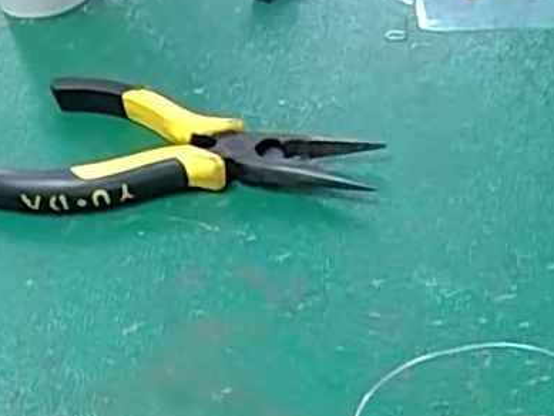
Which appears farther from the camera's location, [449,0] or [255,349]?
[449,0]

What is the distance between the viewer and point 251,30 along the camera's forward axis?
1.467 ft

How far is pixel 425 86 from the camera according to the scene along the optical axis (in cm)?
39.3

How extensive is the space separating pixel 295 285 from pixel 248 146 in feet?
0.224

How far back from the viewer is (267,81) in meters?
0.410

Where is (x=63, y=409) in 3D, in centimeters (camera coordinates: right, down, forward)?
(-6.6, 6.1, 27.0)

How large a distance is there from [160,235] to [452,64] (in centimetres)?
16.8

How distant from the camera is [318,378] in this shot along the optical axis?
10.74 inches

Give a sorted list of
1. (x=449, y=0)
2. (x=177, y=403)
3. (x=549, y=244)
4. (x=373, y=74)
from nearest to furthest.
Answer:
(x=177, y=403) → (x=549, y=244) → (x=373, y=74) → (x=449, y=0)

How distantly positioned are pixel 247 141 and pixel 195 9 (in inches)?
6.24

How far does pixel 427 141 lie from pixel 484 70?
0.204 feet

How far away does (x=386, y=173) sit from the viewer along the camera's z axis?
34.5 cm

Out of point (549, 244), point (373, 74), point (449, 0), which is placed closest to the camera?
point (549, 244)

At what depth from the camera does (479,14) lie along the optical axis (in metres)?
0.442

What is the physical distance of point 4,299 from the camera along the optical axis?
0.307 metres

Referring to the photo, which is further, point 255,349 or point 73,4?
point 73,4

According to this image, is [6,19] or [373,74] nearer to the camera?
[373,74]

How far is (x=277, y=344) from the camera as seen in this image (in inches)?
11.16

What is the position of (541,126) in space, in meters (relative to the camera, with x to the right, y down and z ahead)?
(0.108, -0.034, 0.365)

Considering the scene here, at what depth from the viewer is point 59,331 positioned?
0.295 metres

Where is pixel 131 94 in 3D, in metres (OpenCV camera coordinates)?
(-0.063, -0.049, 0.375)

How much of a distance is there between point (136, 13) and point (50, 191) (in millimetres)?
180

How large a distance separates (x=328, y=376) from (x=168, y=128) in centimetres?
13.8
